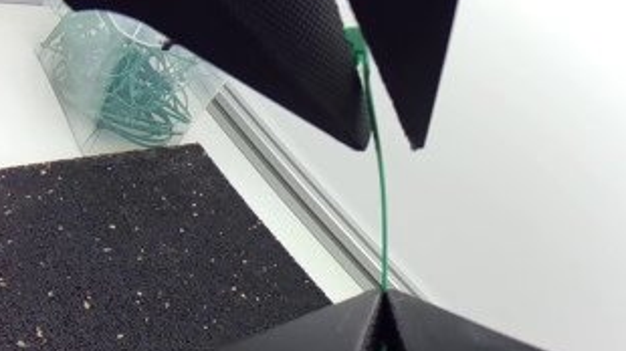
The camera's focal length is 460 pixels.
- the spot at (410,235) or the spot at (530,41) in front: the spot at (530,41)
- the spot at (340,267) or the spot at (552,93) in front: the spot at (552,93)
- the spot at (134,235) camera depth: 41 centimeters
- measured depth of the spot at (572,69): 44 centimeters
